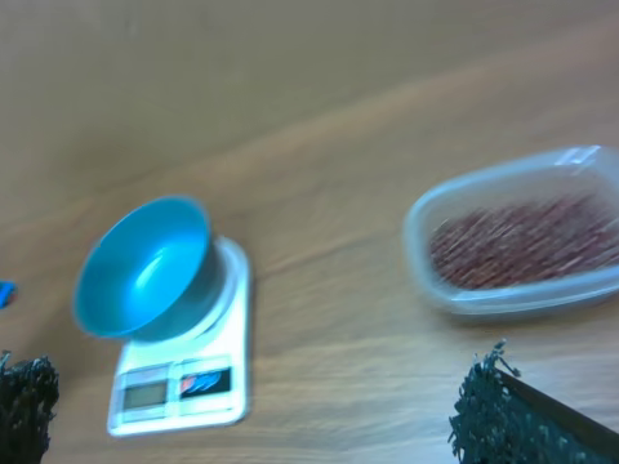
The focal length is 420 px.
forward reach from the fingertips to the bowl seen at (x=591, y=169): 237 mm.
left or right from the jaws to the scale seen at (x=181, y=378): Left.
gripper advance needed to reach the scale seen at (x=181, y=378): 252 mm.
L/R offset from the gripper to the bowl seen at (x=591, y=169): Right 249 mm.
